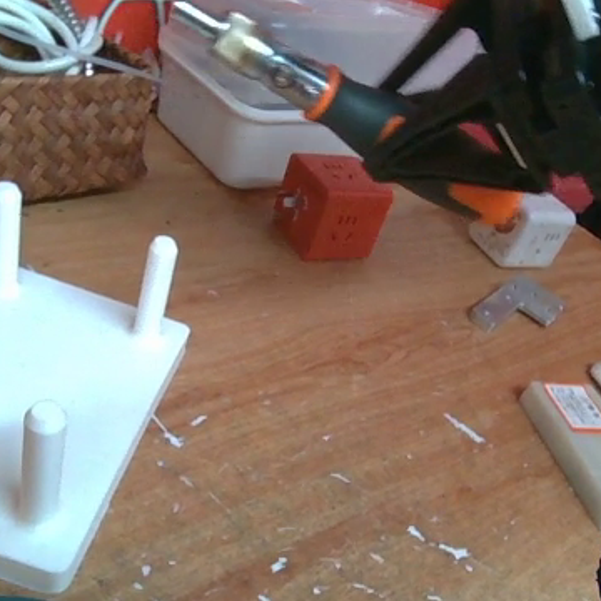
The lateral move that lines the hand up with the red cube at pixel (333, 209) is thirty millimetres to the right.
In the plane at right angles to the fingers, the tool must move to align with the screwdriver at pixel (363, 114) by thirty-two millimetres to the right and twenty-eight millimetres up.
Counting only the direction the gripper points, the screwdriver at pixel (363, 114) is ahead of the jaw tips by two hundred thirty-one millimetres.
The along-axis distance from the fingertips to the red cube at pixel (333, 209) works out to three hundred seventy-one millimetres.
